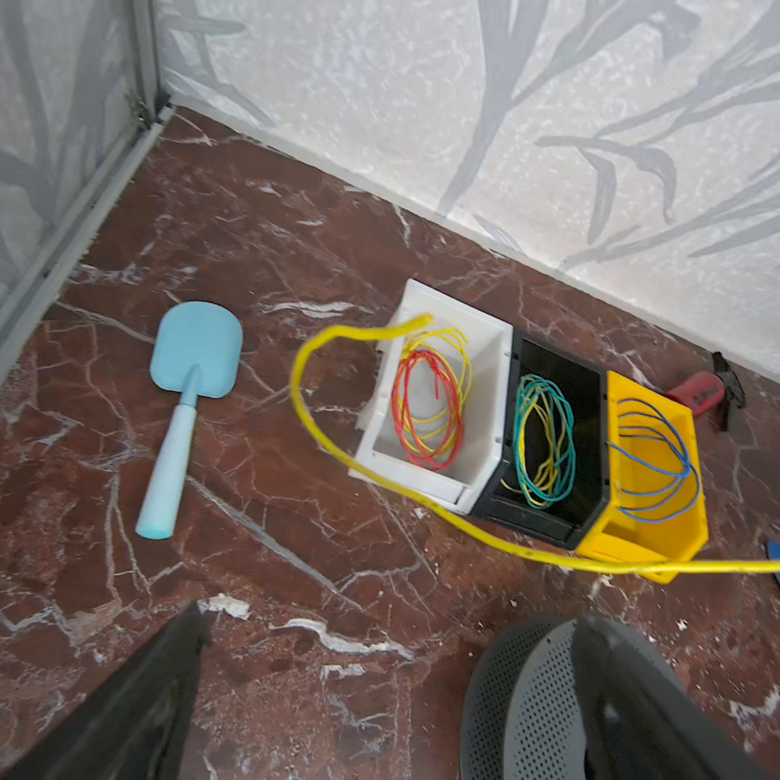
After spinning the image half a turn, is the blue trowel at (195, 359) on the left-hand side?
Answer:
no
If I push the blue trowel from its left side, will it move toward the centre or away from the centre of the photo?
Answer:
toward the centre
